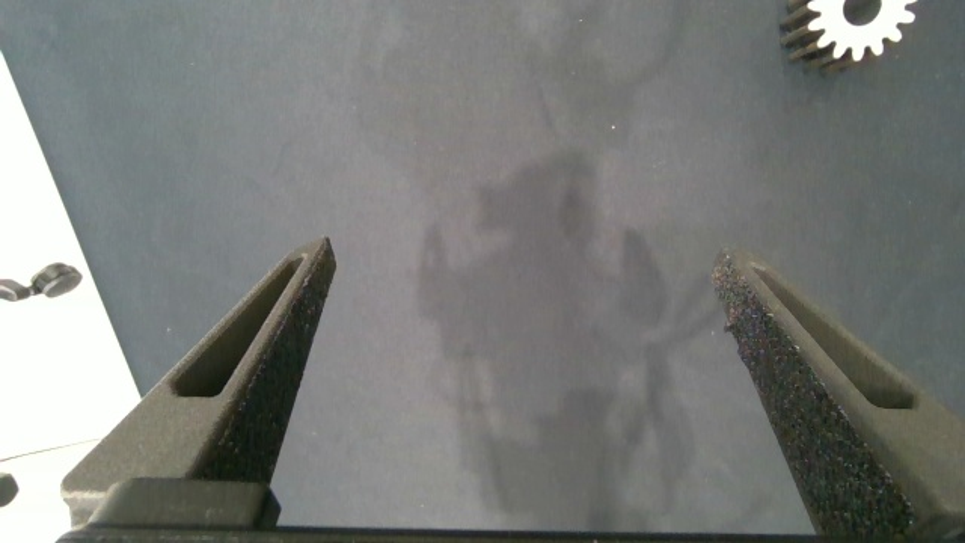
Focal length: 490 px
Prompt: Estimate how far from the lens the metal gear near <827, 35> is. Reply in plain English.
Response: About 20.7 cm from the camera.

